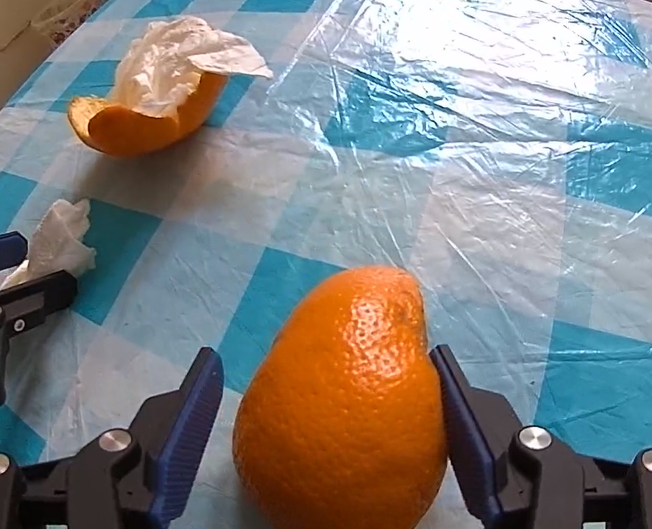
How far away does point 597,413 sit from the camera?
0.112m

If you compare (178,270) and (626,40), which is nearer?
(178,270)

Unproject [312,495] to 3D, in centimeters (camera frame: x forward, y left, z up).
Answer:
(8.2, 0.3, -4.9)

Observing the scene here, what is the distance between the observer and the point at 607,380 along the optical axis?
116 millimetres

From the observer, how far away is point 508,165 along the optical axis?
164 millimetres

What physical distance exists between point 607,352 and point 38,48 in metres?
1.470

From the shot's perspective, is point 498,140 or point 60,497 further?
point 498,140

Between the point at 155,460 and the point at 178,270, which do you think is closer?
the point at 155,460

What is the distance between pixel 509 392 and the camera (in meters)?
0.123

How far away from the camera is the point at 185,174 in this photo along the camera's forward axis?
19.1cm

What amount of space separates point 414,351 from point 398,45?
18.2 centimetres

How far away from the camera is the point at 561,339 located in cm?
12.7

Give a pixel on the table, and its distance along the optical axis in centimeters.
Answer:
(499, 117), 17.7 centimeters

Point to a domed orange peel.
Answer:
(342, 418)

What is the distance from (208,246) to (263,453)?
101 mm

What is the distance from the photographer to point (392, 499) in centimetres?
8.2

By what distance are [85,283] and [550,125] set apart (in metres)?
0.223

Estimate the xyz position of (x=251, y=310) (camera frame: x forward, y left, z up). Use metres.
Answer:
(0.153, 0.027, -0.017)

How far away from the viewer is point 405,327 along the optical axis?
102 millimetres
